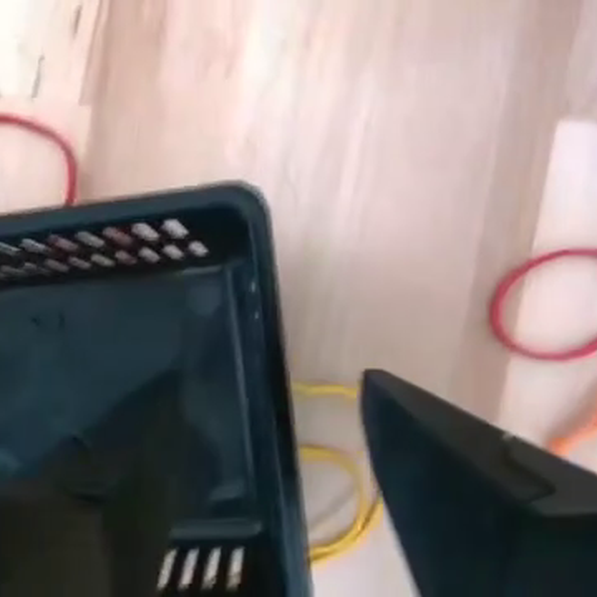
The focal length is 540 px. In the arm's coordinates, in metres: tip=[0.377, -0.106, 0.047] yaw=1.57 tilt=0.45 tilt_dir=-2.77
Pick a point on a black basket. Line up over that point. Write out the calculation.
Black basket: at (50, 357)
Where the gripper would land: (277, 397)
Gap right in the image ≈ -0.077 m
Gap up in the image ≈ 0.007 m
Image right, in the arm's axes = (cos(yaw), sin(yaw)) = (cos(1.57), sin(1.57)) = (0.001, 1.000)
Image up, in the arm's axes = (-sin(yaw), cos(yaw)) = (-1.000, 0.001)
Move = gap right × image right + gap up × image up = -0.077 × (0.001, 1.000) + 0.007 × (-1.000, 0.001) = (-0.007, -0.077) m
Goal = tip + move = (0.377, -0.106) + (-0.007, -0.077) = (0.370, -0.183) m
Distance to move = √((-0.007)² + (-0.077)²) = 0.077 m
Lined up before the move (within 0.02 m)? 0.077 ≥ 0.02, so no
